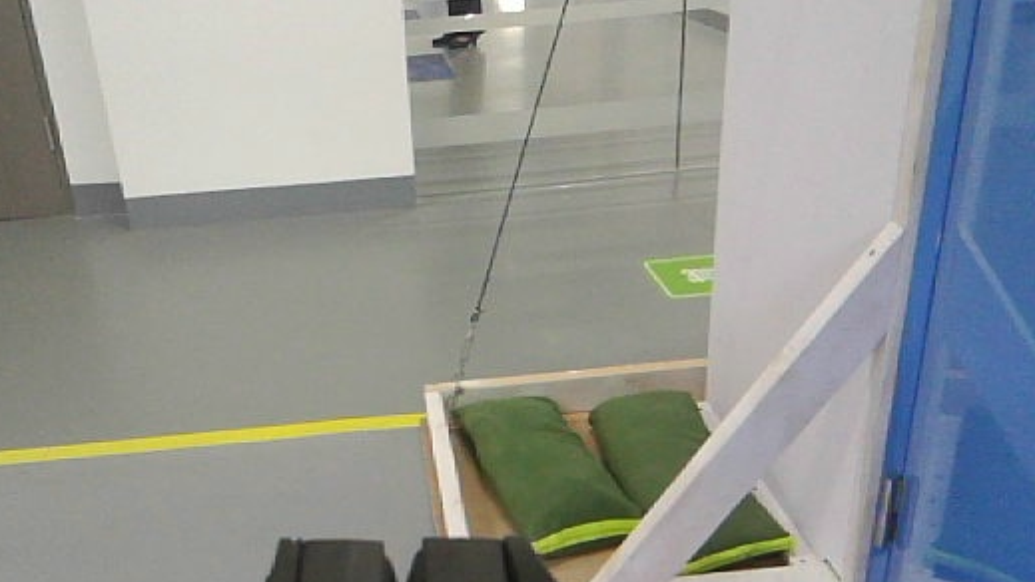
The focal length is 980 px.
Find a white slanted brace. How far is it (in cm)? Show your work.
Position in the image: (854, 315)
Edge pixels: (730, 411), (780, 453)
Size in pixels = √((780 - 730)² + (453 - 411)²) = 65 px
Actual size ≈ 8.5 cm
Distance = focal length × actual size / size in pixels = 980 × 8.5 / 65 = 128.2 cm
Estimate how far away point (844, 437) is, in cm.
135.4
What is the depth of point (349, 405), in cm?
212.3
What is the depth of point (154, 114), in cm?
325.9
